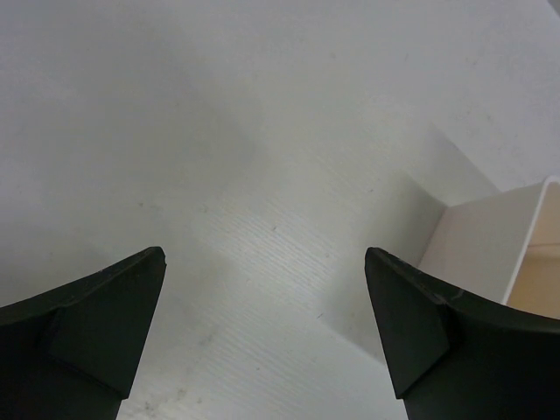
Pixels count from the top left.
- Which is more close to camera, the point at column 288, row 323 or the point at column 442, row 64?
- The point at column 288, row 323
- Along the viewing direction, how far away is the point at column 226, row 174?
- Around 23.6 centimeters
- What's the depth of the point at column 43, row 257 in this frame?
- Around 18.9 centimeters
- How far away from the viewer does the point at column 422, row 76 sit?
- Around 32.2 centimeters
